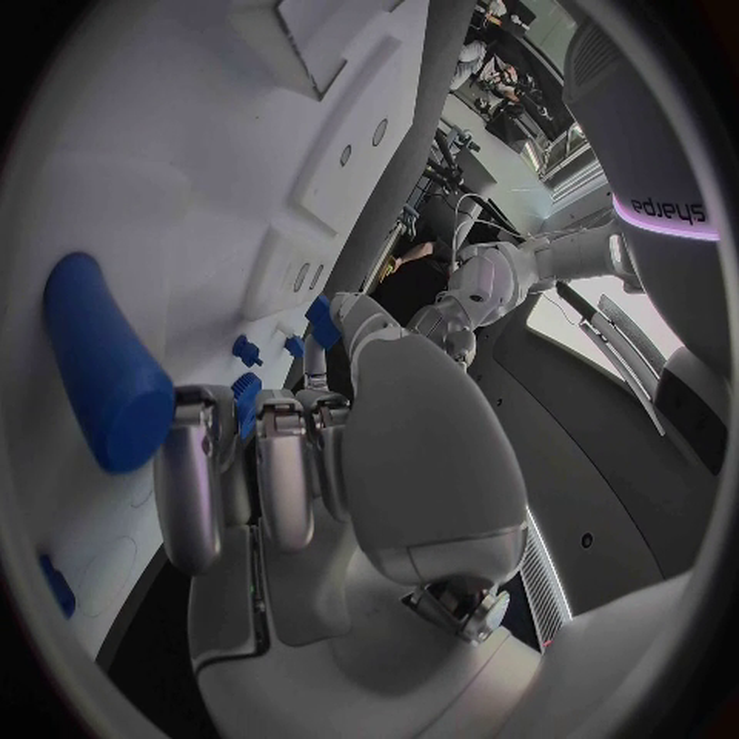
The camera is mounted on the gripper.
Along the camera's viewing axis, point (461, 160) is 1.042 m out.
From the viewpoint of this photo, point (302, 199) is 0.107 m away.
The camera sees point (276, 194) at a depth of 0.091 m.
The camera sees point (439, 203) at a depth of 1.288 m.
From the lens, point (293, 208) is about 0.112 m away.
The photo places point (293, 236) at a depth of 0.123 m.
